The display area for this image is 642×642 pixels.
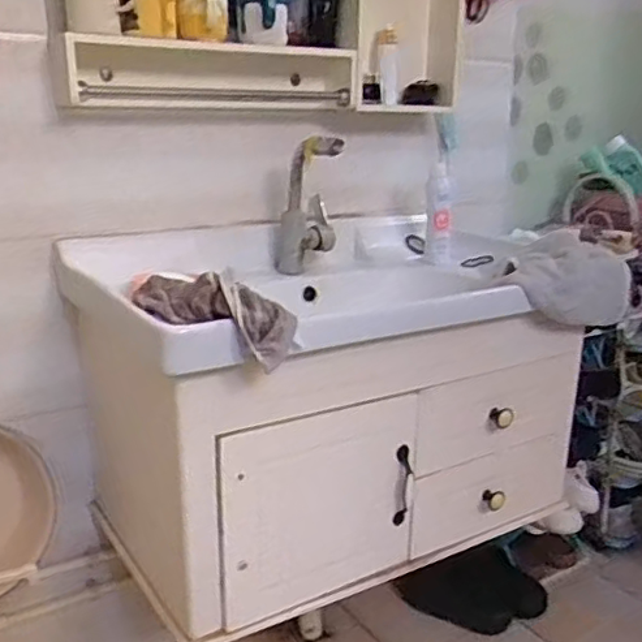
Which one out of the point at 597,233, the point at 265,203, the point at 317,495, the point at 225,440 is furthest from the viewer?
the point at 597,233

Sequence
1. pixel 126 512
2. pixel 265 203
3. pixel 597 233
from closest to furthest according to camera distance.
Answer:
pixel 126 512, pixel 265 203, pixel 597 233

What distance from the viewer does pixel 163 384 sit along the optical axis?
88.5cm

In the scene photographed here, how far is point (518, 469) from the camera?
1.280 m

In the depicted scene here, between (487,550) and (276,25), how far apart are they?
3.959 feet

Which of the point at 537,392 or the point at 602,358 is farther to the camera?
the point at 602,358

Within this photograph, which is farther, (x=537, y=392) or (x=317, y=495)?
(x=537, y=392)

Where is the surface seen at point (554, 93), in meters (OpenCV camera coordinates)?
(0.523, -0.509, 1.671)

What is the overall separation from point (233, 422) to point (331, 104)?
66.8 centimetres

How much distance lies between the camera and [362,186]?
5.604ft

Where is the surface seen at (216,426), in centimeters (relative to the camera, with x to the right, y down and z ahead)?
(-13.2, 13.4, 91.8)

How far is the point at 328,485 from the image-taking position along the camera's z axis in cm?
105.0

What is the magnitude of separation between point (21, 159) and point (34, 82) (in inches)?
4.58

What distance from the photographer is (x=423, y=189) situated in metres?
1.454

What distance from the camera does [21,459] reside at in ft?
4.006

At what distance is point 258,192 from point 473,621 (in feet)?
3.582

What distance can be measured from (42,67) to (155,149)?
0.685ft

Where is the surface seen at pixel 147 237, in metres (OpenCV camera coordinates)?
(-0.301, -0.144, 1.275)

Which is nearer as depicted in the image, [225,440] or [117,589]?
[225,440]

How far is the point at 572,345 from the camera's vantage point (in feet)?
4.066

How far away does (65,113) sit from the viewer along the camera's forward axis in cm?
116.6

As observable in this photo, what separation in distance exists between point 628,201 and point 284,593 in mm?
1142

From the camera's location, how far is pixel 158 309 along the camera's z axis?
90.3cm
